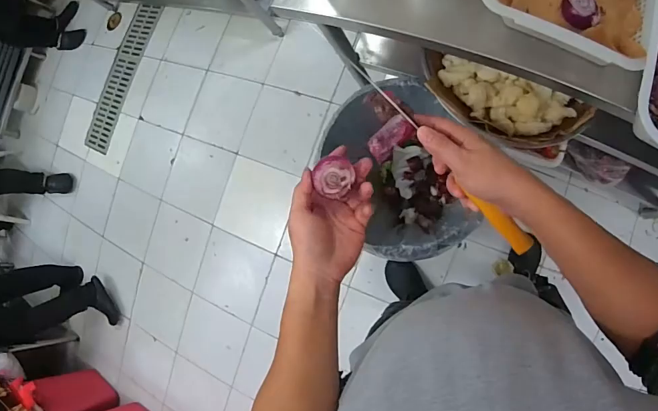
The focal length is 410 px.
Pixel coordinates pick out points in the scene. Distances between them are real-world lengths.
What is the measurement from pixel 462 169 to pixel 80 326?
2.325m

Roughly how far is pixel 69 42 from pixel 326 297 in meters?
2.512

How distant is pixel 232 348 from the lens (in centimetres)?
162.7

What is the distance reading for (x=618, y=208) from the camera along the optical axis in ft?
4.191

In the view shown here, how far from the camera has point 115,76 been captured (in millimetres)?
1940

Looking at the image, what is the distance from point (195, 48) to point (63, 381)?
5.863ft

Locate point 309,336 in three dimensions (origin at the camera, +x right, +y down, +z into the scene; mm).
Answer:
(-23, 145, 443)

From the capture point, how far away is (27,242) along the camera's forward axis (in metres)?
2.102

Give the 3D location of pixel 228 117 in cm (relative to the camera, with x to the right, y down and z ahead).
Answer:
(-43.5, -38.0, 171.9)

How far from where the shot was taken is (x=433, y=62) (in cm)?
79.3

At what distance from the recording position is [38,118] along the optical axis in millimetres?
2166

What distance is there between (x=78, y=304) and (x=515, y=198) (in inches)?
86.76

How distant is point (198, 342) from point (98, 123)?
51.09 inches

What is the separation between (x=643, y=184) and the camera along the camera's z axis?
1.057m

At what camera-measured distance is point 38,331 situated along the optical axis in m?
1.746

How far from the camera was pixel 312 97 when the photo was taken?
5.257 ft

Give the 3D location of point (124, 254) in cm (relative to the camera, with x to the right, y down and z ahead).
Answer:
(-101.3, 24.0, 184.9)
